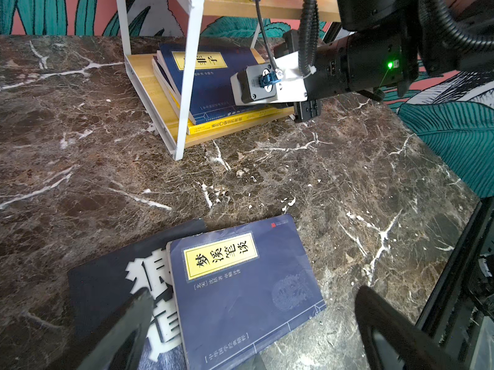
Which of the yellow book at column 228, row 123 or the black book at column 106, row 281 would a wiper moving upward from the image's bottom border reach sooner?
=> the black book
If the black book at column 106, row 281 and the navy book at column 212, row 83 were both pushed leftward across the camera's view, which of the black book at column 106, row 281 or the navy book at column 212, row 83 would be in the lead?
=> the black book
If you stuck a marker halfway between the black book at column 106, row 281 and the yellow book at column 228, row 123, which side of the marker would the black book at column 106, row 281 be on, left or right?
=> left
